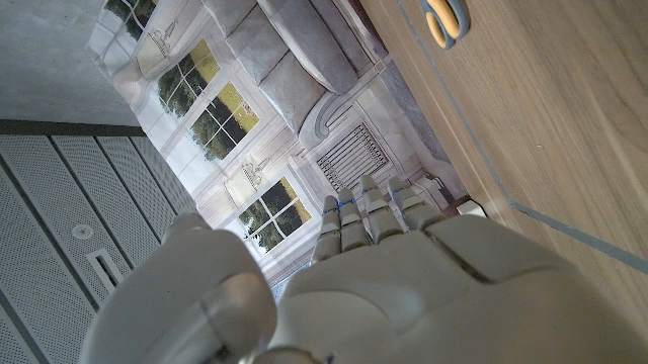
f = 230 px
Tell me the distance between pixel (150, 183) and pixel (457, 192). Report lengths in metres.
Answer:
The Euclidean distance from pixel (150, 183) to pixel (457, 192) measures 1.924 metres.
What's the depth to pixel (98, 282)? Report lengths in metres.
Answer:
Seen from the camera, pixel (98, 282) lies at a depth of 1.107 metres.
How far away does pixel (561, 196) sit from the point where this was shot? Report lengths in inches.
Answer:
Seen from the camera, pixel (561, 196) lies at a depth of 10.7 inches.
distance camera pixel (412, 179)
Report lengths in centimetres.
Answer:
From the lens, pixel (412, 179) is about 70.4 centimetres away.
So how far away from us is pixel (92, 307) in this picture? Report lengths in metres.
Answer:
Pixel (92, 307) has a depth from the camera of 1.045 metres.
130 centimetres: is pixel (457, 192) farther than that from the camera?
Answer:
No.
